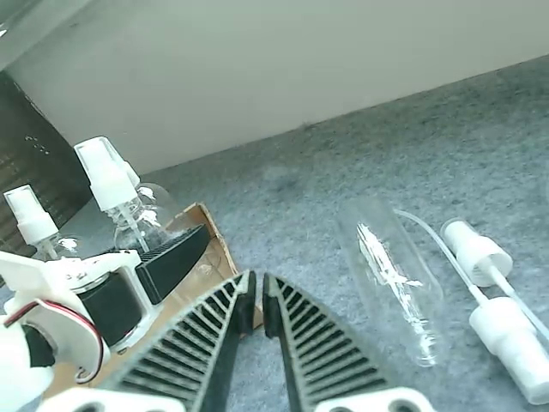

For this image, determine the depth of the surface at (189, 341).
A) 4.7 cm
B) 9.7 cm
B)
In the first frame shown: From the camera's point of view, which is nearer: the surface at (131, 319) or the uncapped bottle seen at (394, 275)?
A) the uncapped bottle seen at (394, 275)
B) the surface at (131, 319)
B)
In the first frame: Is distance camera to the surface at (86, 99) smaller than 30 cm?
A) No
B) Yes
A)
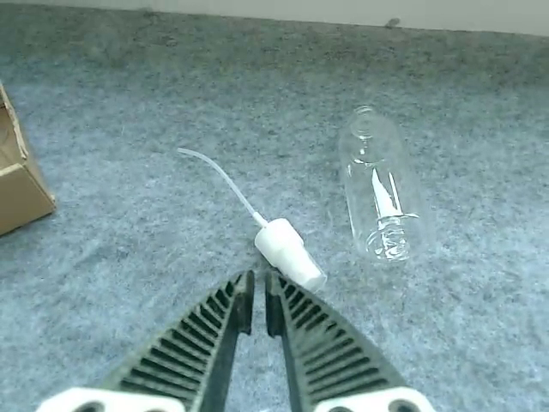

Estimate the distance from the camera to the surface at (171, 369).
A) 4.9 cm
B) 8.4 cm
B)
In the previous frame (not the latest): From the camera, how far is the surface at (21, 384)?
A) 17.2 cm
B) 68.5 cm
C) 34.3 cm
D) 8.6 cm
A)
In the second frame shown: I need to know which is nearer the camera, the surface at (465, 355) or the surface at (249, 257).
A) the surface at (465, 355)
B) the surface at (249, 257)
A)
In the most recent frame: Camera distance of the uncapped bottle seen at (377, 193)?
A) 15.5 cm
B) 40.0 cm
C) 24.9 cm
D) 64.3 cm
C)
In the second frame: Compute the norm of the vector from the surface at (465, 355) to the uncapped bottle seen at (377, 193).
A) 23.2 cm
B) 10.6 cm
B)
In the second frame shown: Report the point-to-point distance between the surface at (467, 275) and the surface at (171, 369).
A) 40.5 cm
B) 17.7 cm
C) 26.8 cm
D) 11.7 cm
B)
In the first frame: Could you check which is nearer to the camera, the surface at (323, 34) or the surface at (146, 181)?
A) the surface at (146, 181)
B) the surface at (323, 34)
B)
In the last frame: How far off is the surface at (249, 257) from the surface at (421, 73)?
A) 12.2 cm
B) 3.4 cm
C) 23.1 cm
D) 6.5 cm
C)
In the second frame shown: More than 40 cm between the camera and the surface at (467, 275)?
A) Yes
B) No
B)
